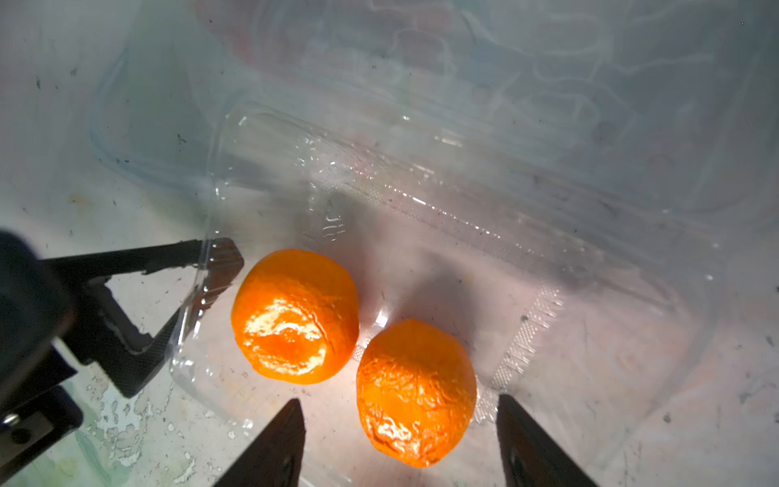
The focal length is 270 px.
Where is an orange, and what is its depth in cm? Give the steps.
Position in the image: (296, 322)
Opposite edges: (234, 303), (358, 329)
Span in pixels = √((358 - 234)² + (329 - 303)²) = 127 px
True span ≈ 6.0 cm
Distance = focal length · true span / span in pixels = 270 · 6.0 / 127 = 12.8 cm
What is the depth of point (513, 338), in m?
0.140
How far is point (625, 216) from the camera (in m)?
0.120
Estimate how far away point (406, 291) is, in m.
0.152
